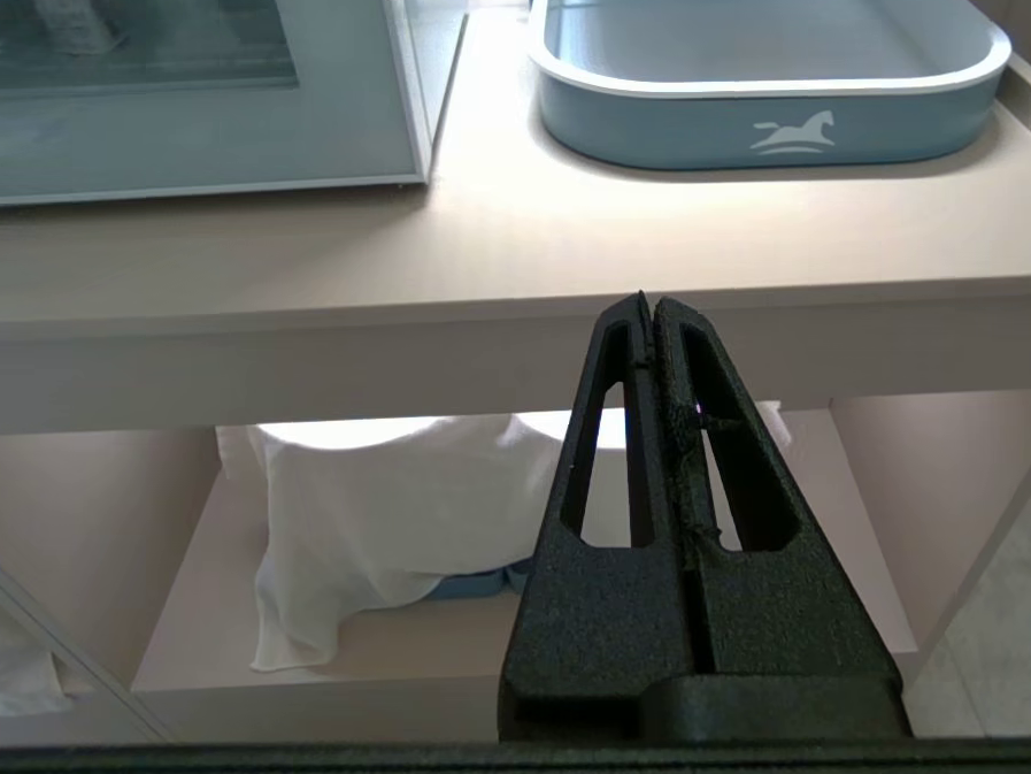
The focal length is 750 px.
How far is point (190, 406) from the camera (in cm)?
46.2
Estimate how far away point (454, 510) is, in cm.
71.7
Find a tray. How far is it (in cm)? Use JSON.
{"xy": [732, 56], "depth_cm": 65.1}
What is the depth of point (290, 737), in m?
0.817
